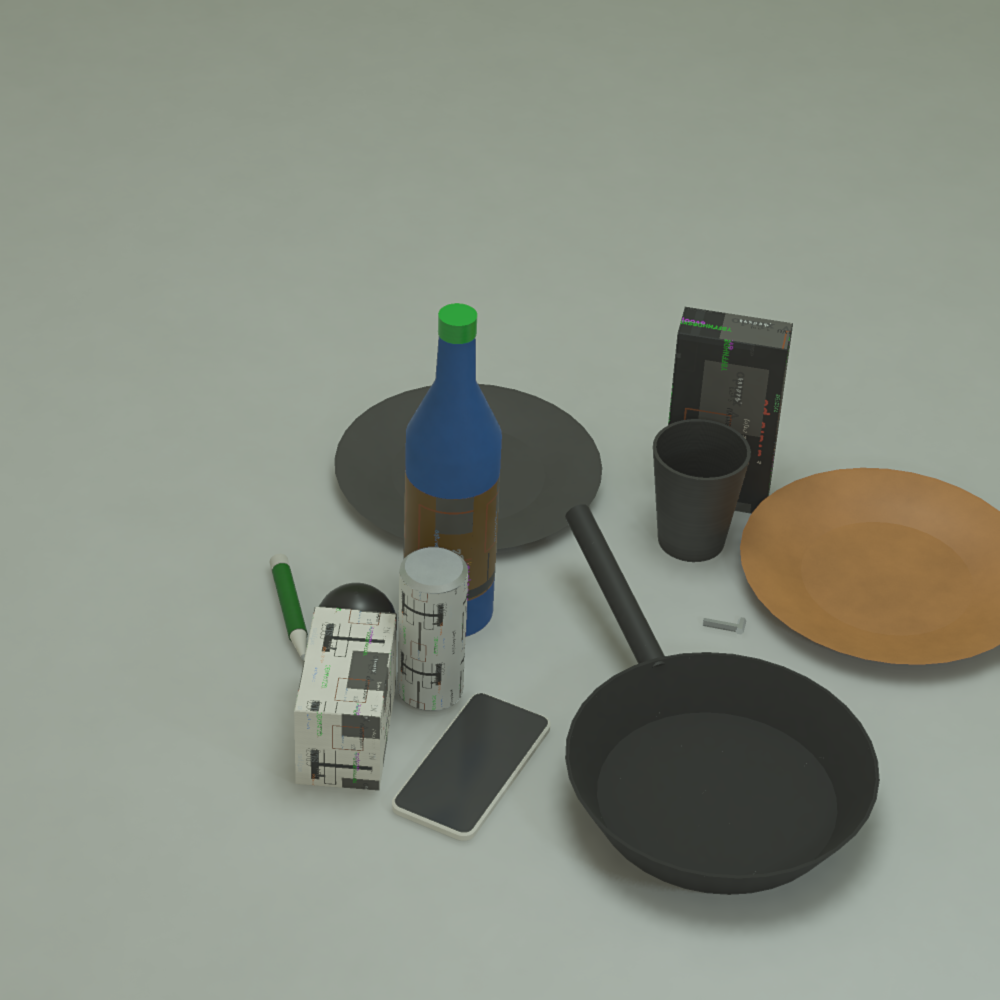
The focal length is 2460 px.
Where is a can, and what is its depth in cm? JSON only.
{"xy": [432, 628], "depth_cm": 190.6}
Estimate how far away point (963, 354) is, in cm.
237.4
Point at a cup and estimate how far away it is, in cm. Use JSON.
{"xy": [697, 486], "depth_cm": 205.4}
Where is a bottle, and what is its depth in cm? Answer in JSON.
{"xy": [456, 465], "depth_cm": 191.8}
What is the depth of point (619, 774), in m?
1.917
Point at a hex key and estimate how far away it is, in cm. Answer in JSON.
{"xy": [726, 625], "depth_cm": 205.2}
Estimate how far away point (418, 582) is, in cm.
188.5
